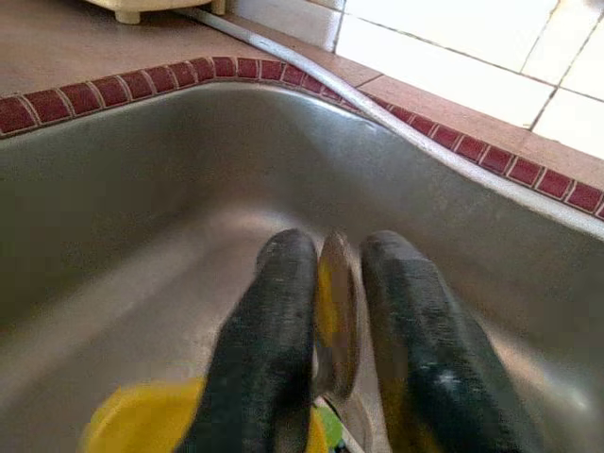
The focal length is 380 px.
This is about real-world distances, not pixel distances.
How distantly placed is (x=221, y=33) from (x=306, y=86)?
0.108 m

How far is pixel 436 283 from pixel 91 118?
0.746 feet

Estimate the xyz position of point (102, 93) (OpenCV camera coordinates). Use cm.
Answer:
(-12.2, -7.8, 23.2)

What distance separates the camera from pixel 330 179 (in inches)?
12.99

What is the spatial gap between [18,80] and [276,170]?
196mm

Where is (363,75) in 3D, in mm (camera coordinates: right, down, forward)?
(60, -134, 347)

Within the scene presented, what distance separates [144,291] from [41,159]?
0.429 feet

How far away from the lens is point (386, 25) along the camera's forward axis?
1.114 ft

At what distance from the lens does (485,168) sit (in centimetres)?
26.7

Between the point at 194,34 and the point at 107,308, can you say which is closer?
the point at 107,308

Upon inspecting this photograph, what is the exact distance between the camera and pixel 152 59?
10.89 inches

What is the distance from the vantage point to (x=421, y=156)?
0.278 m

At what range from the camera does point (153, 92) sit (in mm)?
258

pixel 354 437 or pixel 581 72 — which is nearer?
pixel 354 437

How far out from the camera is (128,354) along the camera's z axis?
26.4 centimetres

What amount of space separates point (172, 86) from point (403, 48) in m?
0.209

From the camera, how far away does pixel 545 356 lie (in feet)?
0.973

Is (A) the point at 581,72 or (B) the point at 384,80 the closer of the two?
(A) the point at 581,72

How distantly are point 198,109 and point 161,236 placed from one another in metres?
0.115

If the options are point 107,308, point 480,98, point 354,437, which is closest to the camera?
point 354,437

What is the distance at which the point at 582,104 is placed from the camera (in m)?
0.293

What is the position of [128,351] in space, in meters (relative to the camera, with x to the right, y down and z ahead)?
(-0.122, 0.095, 0.266)

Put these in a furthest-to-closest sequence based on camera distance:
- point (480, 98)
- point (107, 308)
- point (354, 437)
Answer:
point (480, 98)
point (107, 308)
point (354, 437)
